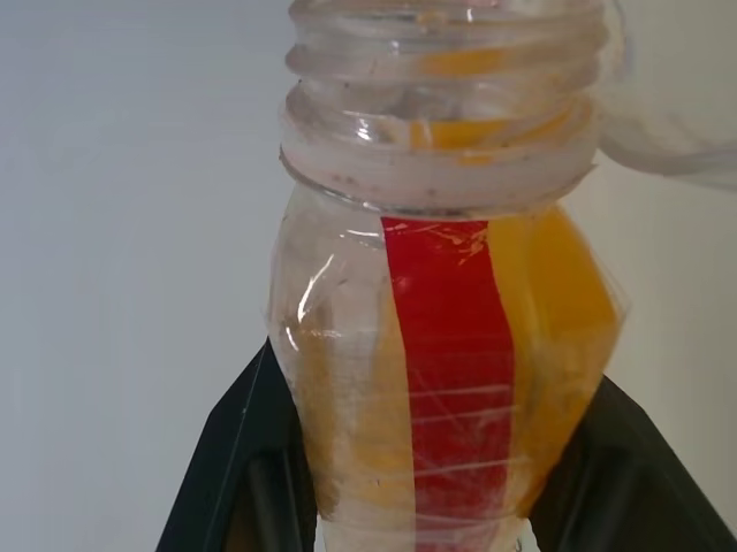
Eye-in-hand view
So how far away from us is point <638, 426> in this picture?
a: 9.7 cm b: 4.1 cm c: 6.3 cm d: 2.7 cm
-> c
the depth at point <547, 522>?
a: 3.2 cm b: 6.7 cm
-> b
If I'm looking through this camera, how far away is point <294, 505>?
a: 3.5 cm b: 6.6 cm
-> b
